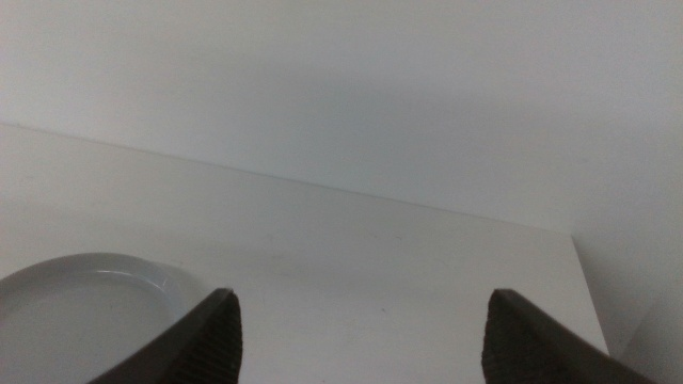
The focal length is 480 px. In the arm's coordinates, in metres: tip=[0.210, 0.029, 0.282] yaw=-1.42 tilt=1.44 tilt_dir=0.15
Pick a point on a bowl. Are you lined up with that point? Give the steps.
Bowl: pixel (86, 309)
Going straight down, the gripper lands: below the image
Gap right in the image ≈ -0.234 m
Gap up in the image ≈ 0.261 m
Image right, in the arm's axes = (cos(yaw), sin(yaw)) = (cos(-1.42), sin(-1.42)) = (0.150, -0.989)
Image up, in the arm's axes = (-sin(yaw), cos(yaw)) = (0.989, 0.150)
Move = gap right × image right + gap up × image up = -0.234 × (0.150, -0.989) + 0.261 × (0.989, 0.150) = (0.223, 0.271) m
Goal = tip + move = (0.210, 0.029) + (0.223, 0.271) = (0.433, 0.300) m
Length of the move = √(0.223² + 0.271²) = 0.351 m
Lined up (within 0.02 m)? 0.351 ≥ 0.02, so no
